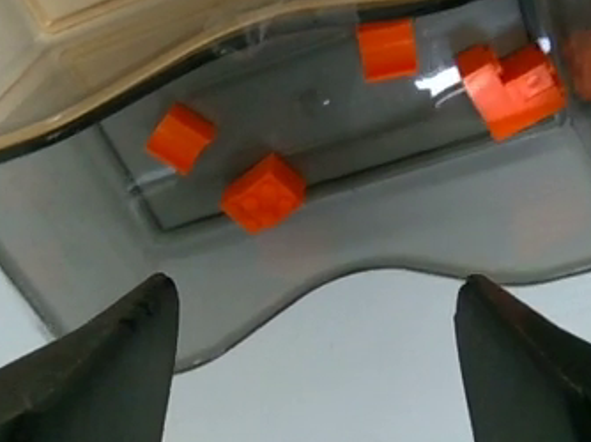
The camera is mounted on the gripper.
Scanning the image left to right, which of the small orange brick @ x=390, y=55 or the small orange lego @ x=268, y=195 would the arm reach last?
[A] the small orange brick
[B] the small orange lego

[A]

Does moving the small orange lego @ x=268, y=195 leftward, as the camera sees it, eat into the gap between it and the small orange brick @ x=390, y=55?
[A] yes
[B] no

[B]

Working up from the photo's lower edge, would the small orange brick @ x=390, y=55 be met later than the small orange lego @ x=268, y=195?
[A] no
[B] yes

[B]

